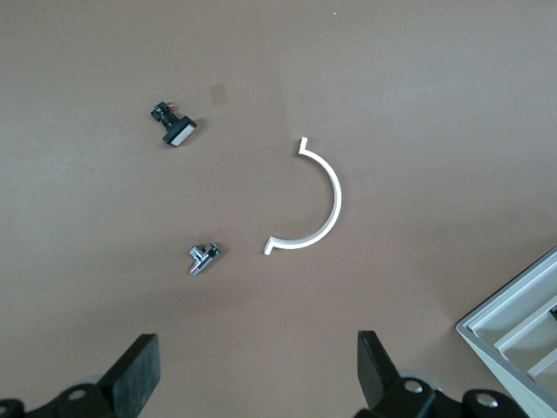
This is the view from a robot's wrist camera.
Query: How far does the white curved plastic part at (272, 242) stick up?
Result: 0.019 m
